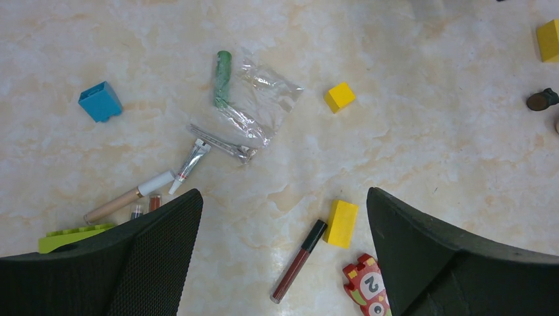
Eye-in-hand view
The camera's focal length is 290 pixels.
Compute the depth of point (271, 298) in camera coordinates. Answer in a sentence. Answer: The depth is 31.8 cm.
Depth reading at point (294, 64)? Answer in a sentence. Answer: Its depth is about 36.7 cm.
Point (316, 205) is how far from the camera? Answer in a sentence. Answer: It's roughly 34.2 cm from the lens.
